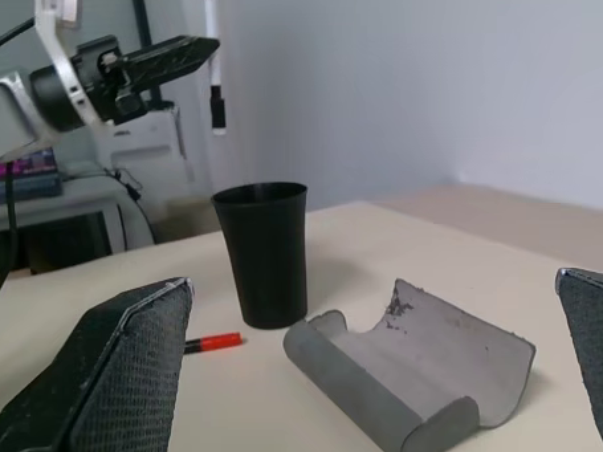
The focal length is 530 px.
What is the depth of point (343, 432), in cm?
32.2
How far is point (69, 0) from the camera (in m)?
0.366
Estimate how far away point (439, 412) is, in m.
0.287
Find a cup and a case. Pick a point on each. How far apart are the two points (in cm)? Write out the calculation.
Cup: at (263, 252), depth ~ 42.2 cm
Case: at (412, 366), depth ~ 37.8 cm
Offset in the image plane ~ 14.0 cm
Depth offset = 42.2 - 37.8 = 4.4 cm
Total distance = sqrt(offset in the image plane**2 + depth offset**2) = sqrt(14.0**2 + 4.4**2) = 14.7 cm
